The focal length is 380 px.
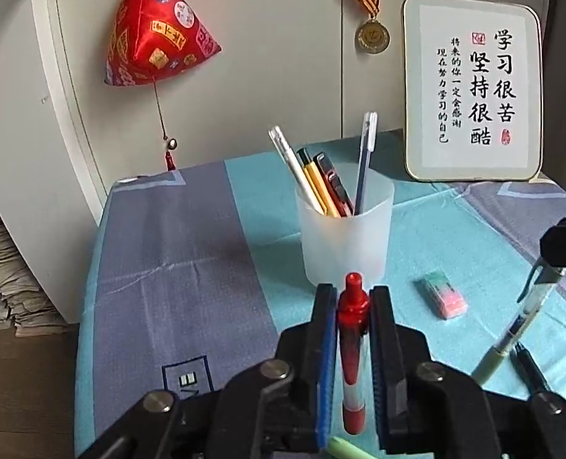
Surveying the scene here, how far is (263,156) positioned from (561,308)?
0.418m

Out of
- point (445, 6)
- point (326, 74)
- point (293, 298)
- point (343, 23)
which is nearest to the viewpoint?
point (293, 298)

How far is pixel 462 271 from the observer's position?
1.074ft

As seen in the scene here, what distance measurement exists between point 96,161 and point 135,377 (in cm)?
55.6

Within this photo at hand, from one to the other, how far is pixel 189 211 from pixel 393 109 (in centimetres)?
52.2

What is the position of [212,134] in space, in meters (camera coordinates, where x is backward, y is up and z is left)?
(-0.717, 0.181, 0.142)

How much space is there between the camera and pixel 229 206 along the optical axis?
0.443 metres

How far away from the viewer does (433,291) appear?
0.304 m

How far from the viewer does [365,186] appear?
0.304 metres

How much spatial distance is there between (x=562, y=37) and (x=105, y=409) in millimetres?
1117

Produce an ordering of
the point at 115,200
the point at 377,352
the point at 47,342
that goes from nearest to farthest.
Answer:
1. the point at 377,352
2. the point at 115,200
3. the point at 47,342

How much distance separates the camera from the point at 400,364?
8.3 centimetres

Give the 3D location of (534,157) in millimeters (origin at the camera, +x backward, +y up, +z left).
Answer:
(-411, 93, -326)

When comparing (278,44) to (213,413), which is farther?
(278,44)

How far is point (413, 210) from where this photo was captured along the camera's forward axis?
0.403m

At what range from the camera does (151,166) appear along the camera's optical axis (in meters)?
0.733

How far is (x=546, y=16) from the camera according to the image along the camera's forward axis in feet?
2.117

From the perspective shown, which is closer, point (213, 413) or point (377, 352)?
point (213, 413)

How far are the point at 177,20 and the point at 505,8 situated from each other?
1.516 feet

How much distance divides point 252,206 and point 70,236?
510 millimetres

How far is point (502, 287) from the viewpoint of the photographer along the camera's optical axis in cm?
30.4

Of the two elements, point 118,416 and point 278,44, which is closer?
point 118,416

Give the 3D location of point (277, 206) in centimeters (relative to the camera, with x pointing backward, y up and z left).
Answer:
(-43.4, 2.6, 0.6)
